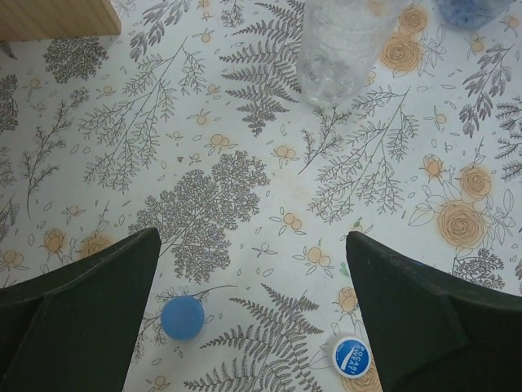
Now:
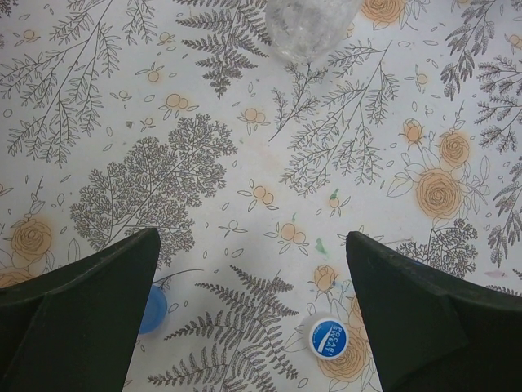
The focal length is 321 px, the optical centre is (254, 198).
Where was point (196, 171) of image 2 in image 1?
[234, 199]
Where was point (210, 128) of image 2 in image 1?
[247, 163]
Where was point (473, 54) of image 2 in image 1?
[491, 95]
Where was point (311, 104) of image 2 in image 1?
[336, 142]
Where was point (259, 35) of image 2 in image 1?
[291, 85]
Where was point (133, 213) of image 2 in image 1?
[179, 234]
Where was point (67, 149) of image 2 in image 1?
[129, 178]
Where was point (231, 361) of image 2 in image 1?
[259, 373]
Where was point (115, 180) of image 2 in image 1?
[166, 205]
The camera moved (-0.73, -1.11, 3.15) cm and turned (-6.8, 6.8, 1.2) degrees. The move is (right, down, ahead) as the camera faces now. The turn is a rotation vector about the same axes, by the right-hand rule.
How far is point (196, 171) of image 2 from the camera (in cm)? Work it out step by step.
Same point in image 1: (234, 199)
Lens distortion: small
Corrected for the turn = (234, 199) rotated by (6.8, -6.8, -1.2) degrees = (195, 161)
Disparity in y = 161 − 171 = -10 px
Pixels from centre = 161 − 198 = -37 px
Depth = (focal length × move down − pixels from centre × move ahead) ÷ disparity = (321 × (-1.11) − (-37) × 3.15) ÷ (-10) = (-356.31 − (-116.55)) ÷ (-10) = -239.76 ÷ (-10) = 24.0 cm
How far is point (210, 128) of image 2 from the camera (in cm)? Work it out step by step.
Same point in image 1: (247, 163)
Lens distortion: small
Corrected for the turn = (247, 163) rotated by (6.8, -6.8, -1.2) degrees = (207, 124)
Disparity in y = 124 − 128 = -4 px, too small to triangulate
Estimated depth ≈ 24.4 cm
